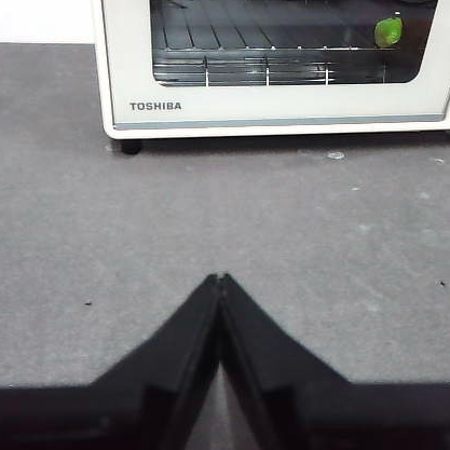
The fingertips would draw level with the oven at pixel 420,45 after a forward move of 32 cm.
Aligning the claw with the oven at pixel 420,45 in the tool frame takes 16 cm right and 4 cm up.
